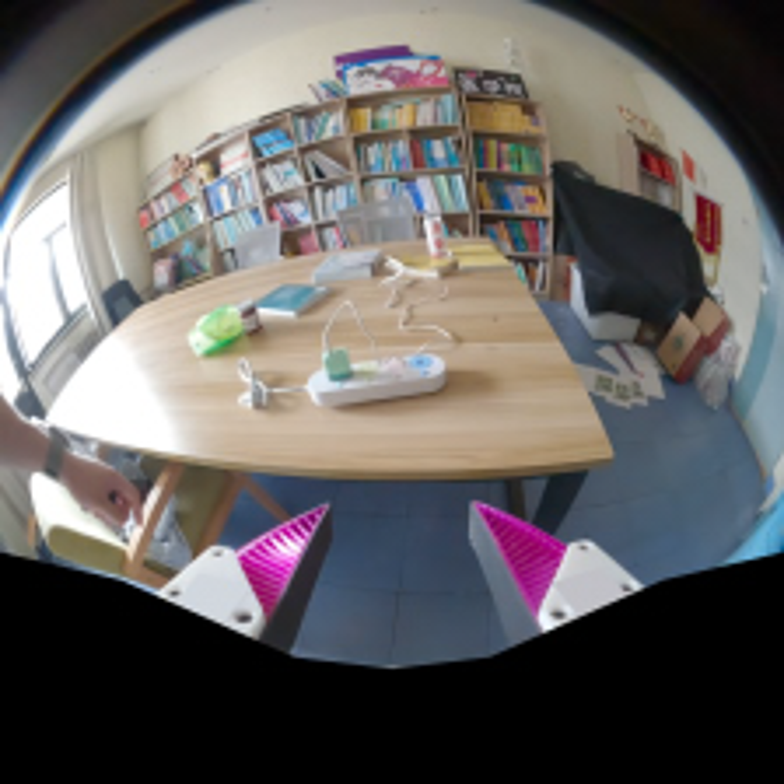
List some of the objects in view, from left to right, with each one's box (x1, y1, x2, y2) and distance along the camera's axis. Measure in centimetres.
wooden bookshelf: [136, 172, 214, 287]; 209.3 cm
green plastic bag: [189, 304, 245, 357]; 75.3 cm
blue book: [256, 284, 329, 318]; 89.3 cm
white power strip: [308, 354, 444, 406]; 49.6 cm
green plug adapter: [322, 346, 354, 382]; 48.8 cm
white charging cable: [382, 259, 458, 354]; 91.8 cm
cardboard box: [570, 262, 640, 343]; 166.1 cm

